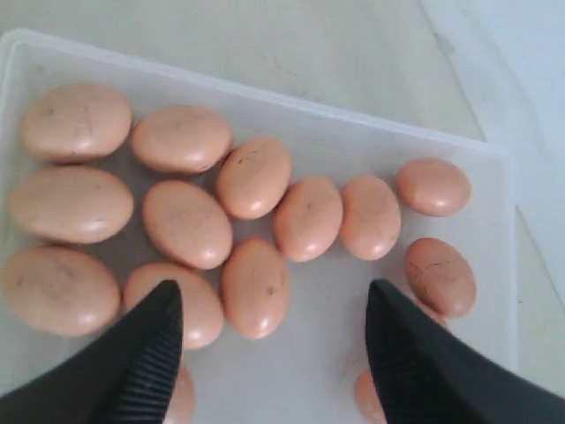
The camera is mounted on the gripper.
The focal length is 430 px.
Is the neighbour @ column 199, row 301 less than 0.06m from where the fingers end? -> no
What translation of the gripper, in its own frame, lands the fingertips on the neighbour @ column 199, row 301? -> 0.040m to the left, 0.057m down and 0.088m forward
